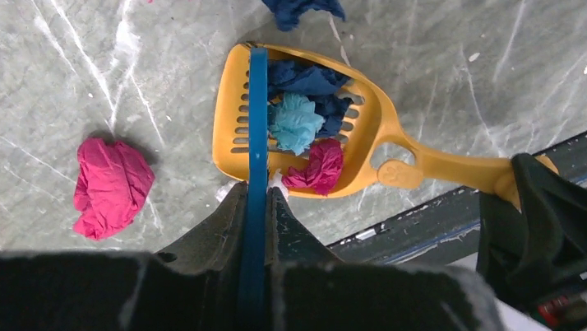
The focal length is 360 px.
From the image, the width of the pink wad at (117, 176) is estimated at 2.0 inches.
